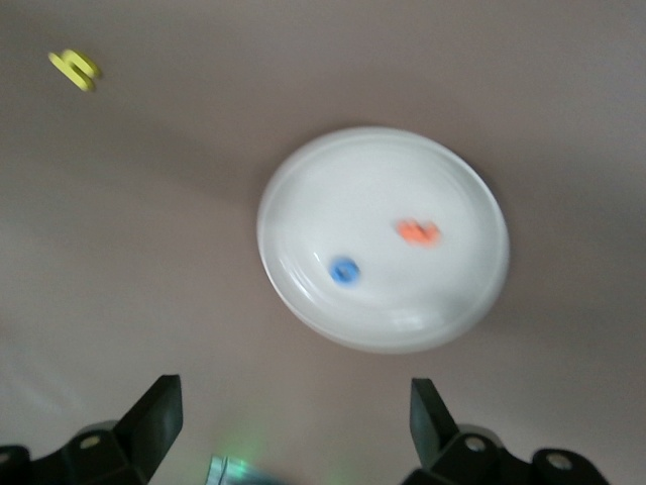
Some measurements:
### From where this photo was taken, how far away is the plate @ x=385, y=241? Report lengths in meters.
0.335

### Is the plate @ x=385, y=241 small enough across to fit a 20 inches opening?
yes

